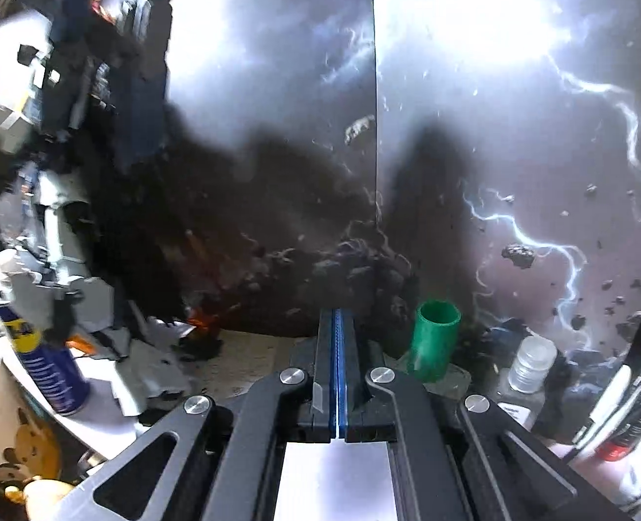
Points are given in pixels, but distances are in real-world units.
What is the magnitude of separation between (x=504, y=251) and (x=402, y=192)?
6.4 cm

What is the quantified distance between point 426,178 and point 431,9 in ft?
0.297

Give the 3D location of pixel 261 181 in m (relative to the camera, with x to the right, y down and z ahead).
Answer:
(-0.035, -0.046, 0.172)

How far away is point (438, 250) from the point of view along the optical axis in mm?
145

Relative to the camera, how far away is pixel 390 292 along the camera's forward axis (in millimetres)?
180

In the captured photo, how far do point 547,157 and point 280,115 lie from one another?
13.7cm

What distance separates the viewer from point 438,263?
14.7 cm

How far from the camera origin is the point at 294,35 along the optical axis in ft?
0.456

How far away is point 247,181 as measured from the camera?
0.565ft

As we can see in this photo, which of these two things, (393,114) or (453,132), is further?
(393,114)

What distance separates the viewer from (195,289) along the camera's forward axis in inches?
7.49

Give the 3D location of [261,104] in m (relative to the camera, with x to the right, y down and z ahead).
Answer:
(-0.035, -0.089, 0.156)

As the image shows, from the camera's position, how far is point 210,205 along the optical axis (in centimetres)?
17.6

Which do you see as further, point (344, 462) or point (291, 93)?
point (291, 93)

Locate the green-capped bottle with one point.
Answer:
(432,340)

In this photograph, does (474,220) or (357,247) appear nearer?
(474,220)

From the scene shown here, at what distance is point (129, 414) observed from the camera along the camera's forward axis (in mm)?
108

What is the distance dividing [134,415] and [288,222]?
0.452 feet
